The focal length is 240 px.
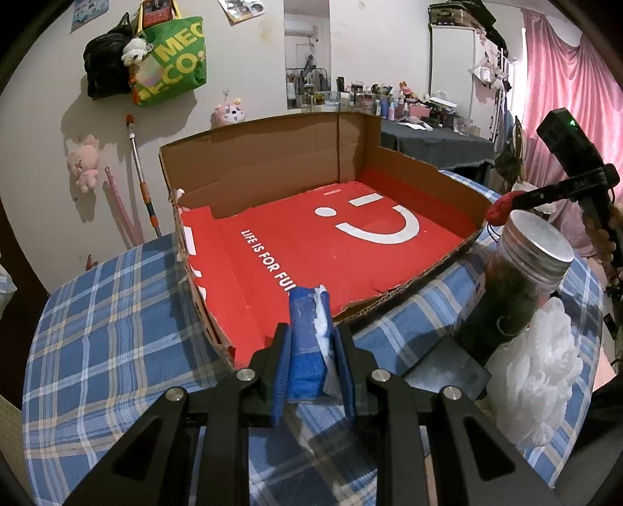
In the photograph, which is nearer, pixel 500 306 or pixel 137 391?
pixel 500 306

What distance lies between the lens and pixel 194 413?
61 mm

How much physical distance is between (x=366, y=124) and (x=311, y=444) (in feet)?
1.527

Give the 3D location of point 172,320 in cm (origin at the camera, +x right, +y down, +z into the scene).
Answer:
(-14.0, 5.1, 20.6)

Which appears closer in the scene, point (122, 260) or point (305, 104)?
point (122, 260)

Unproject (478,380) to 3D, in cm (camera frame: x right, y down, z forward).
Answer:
(9.0, 6.0, 9.6)

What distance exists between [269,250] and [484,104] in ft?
6.949

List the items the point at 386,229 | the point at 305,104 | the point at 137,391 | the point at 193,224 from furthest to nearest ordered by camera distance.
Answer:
1. the point at 305,104
2. the point at 386,229
3. the point at 193,224
4. the point at 137,391

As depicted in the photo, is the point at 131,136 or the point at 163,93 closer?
the point at 163,93

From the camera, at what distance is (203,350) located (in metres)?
0.183

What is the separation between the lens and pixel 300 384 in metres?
0.097

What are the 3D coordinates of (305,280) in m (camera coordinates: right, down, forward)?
(-0.007, 0.010, 0.243)

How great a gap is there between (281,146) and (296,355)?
0.318m

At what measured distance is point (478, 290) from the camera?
14.1cm

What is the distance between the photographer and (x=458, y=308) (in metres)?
0.212

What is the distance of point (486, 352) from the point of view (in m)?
0.141

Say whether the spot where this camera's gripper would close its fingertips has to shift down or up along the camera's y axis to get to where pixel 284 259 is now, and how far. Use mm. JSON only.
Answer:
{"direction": "up", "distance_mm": 47}

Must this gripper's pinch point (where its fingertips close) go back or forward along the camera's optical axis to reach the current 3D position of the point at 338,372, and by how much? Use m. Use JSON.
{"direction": "back", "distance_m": 0.029}

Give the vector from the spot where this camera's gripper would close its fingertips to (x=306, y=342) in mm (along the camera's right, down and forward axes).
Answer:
(-3, 0, -18)

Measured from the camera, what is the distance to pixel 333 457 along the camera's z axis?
0.122 m

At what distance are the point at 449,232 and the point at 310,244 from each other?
0.208 meters

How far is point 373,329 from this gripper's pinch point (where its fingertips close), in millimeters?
78

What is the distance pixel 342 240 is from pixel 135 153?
1.047 meters

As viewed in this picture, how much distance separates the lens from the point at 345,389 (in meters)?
0.080

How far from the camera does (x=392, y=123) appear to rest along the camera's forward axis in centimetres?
103.5

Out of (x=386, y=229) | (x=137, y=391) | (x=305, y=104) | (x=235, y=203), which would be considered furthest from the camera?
(x=305, y=104)

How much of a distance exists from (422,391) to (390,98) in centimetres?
162.3
